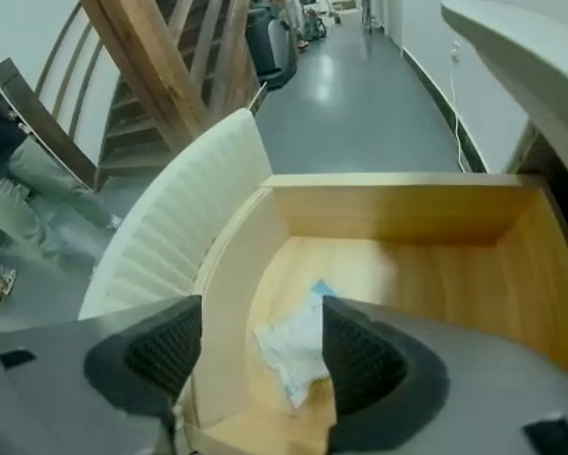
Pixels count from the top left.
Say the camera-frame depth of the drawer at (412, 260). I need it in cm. Maybe 22.3 cm.
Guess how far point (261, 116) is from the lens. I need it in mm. Approximately 1386 mm.
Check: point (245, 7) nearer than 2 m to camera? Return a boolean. true
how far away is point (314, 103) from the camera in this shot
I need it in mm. It's 1346 mm away.
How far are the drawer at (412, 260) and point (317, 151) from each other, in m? Around 0.962 m, point to point.
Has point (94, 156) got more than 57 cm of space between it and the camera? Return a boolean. true
